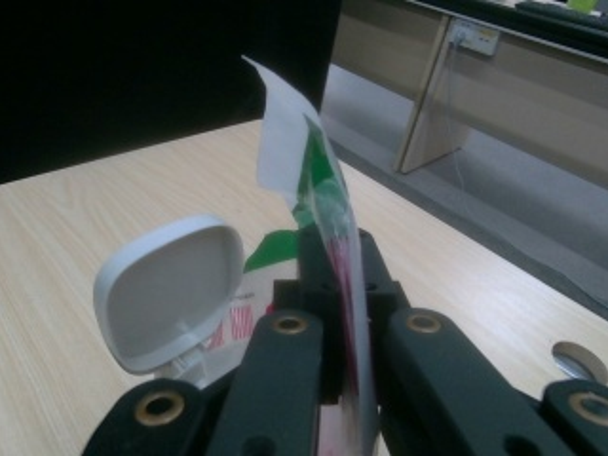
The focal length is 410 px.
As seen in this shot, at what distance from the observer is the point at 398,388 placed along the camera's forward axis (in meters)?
0.07

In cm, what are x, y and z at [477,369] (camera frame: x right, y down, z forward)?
(2.5, 2.1, 6.1)

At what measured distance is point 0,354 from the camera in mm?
307

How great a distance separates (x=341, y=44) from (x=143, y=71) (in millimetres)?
1130

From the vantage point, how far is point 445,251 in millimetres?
489

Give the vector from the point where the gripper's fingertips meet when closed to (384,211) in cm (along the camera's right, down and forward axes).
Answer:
(9.8, -2.9, 42.1)

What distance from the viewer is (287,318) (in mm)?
74

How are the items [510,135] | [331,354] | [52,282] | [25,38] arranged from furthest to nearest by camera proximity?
[510,135]
[25,38]
[52,282]
[331,354]

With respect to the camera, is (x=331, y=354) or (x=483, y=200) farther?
(x=483, y=200)

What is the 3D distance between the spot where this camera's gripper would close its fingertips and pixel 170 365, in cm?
13.7

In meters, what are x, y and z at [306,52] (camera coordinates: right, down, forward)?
(0.008, -0.511, 1.200)

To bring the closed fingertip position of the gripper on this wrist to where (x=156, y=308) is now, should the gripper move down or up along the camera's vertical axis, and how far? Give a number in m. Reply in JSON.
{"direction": "down", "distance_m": 0.030}

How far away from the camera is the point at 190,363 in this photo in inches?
8.30

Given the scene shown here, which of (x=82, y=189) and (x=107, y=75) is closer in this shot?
(x=82, y=189)

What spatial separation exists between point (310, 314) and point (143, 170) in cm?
49.6

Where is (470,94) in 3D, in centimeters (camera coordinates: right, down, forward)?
(61.0, -49.2, 153.1)

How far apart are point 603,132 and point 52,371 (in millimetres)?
1537

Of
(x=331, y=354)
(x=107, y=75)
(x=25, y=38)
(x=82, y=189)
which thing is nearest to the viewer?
(x=331, y=354)

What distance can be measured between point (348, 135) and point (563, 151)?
2.987 ft

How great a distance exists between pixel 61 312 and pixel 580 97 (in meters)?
1.50

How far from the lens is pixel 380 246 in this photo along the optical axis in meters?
0.48

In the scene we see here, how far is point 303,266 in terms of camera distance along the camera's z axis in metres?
0.09

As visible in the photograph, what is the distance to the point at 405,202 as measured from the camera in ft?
1.82

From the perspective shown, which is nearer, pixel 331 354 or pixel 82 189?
pixel 331 354

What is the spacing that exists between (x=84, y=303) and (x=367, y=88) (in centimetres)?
243.3

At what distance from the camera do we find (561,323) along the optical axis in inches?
16.89

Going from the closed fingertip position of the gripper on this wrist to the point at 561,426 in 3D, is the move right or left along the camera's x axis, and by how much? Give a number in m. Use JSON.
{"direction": "right", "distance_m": 0.029}
